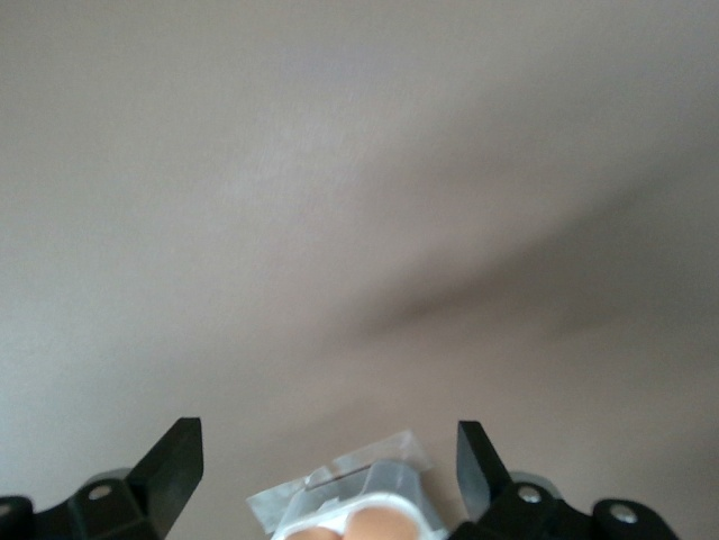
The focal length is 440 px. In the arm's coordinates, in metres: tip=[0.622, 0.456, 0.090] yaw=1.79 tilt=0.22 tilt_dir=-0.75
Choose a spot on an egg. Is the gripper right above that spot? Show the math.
Egg: pixel (378, 522)
Going straight down, the gripper lands at: (370, 336)
Gap right in the picture ≈ 0.007 m
Gap up in the picture ≈ -0.101 m
Picture right, in the arm's axes = (cos(yaw), sin(yaw)) = (cos(1.79), sin(1.79)) = (-0.217, 0.976)
Picture up, in the arm's axes = (-sin(yaw), cos(yaw)) = (-0.976, -0.217)
Move = gap right × picture right + gap up × picture up = 0.007 × (-0.217, 0.976) + (-0.101) × (-0.976, -0.217) = (0.097, 0.029) m
Target = tip + move = (0.622, 0.456) + (0.097, 0.029) = (0.719, 0.485) m
Length of the move = √(0.097² + 0.029²) = 0.101 m
Lined up (within 0.02 m)? 0.101 ≥ 0.02, so no
